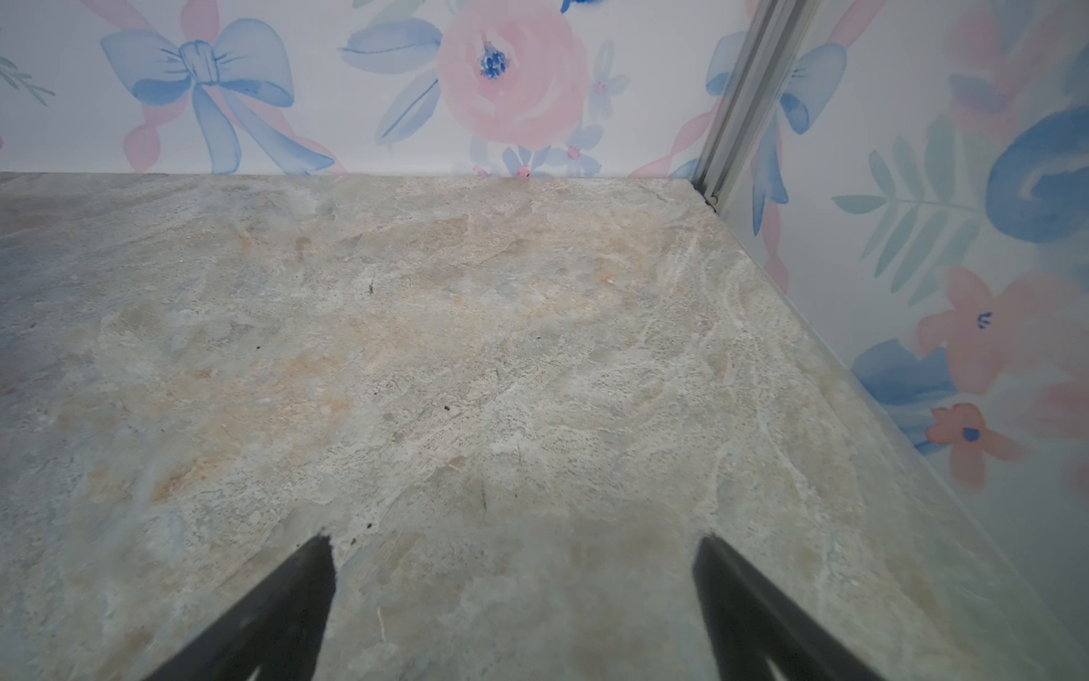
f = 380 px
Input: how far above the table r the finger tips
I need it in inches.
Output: 3.1 inches
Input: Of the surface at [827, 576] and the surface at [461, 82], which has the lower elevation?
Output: the surface at [827, 576]
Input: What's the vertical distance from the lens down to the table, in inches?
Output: 7.1 inches
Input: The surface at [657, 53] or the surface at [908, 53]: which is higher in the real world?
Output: the surface at [908, 53]
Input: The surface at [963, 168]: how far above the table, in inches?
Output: 3.7 inches
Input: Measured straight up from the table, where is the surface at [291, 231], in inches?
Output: 0.0 inches
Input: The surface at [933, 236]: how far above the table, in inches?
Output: 2.3 inches
